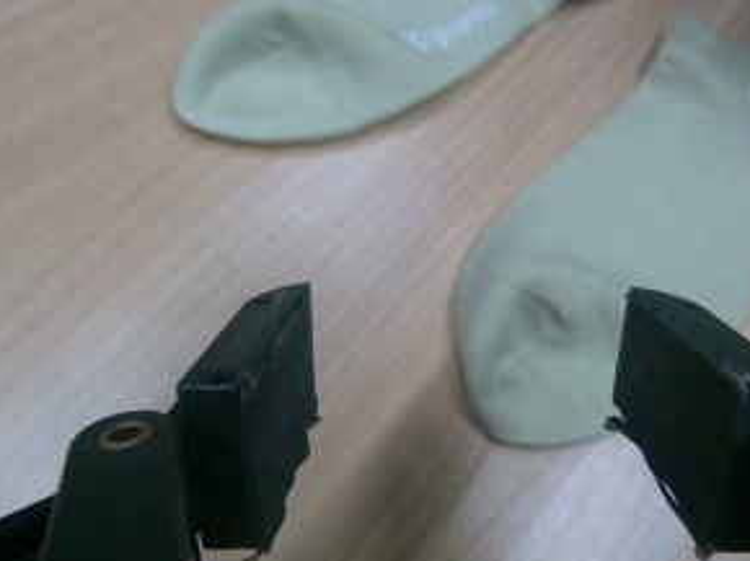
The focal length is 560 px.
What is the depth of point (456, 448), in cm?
14.3
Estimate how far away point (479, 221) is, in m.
0.172
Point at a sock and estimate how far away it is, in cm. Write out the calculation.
Position in the image: (676, 208)
Endpoints: (569, 153), (741, 324)
Size in the image = sqrt((741 - 569)**2 + (324 - 153)**2) = 243 px
Real size ~ 7.5 cm
Distance from the camera = focal length * real size / size in the image = 560 * 7.5 / 243 = 17.3 cm
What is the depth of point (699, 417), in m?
0.078
